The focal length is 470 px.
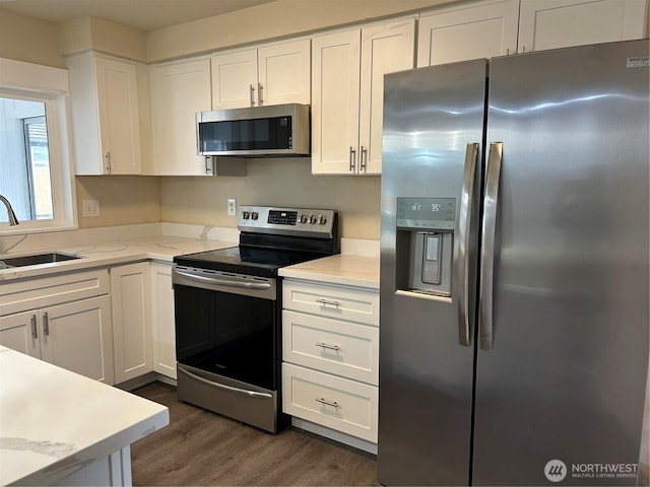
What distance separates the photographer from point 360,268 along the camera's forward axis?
2.34 m

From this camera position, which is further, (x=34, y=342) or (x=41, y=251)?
(x=41, y=251)

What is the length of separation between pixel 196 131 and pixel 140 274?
0.96 metres

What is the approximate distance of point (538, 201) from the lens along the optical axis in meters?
1.50

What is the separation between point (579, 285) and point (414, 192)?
0.62 m

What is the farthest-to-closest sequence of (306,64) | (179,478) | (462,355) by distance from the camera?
(306,64)
(179,478)
(462,355)

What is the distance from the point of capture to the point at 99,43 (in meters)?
2.91

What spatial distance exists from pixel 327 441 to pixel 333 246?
1.06 metres

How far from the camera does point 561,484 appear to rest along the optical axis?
5.10 ft

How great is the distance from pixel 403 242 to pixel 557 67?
0.77 meters

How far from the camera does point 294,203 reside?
300 centimetres

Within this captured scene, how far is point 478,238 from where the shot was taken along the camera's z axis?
159 cm

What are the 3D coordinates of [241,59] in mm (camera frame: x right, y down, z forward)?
(-490, -1078, 2762)

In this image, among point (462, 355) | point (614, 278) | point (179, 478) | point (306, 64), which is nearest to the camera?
point (614, 278)

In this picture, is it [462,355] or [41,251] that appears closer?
[462,355]

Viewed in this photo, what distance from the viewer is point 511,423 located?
1627 mm

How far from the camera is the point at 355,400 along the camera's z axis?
86.5 inches

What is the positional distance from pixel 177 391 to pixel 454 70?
236cm

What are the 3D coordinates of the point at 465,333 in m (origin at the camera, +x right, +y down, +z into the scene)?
(0.49, 0.31, 1.64)

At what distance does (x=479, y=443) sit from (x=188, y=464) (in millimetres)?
1330

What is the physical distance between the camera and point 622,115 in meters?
1.37

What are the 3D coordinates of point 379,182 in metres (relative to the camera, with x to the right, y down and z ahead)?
(0.31, -0.34, 2.65)

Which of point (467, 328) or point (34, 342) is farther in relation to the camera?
point (34, 342)
